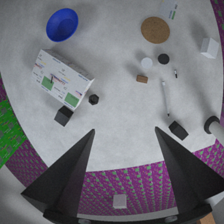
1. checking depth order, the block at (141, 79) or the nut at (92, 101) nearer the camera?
the block
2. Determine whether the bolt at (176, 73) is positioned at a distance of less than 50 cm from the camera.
yes
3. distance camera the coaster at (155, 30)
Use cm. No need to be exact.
29 cm
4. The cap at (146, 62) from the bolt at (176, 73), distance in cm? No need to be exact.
11 cm
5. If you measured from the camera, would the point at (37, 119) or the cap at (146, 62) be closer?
the cap at (146, 62)
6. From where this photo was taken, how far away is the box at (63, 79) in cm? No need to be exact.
34 cm
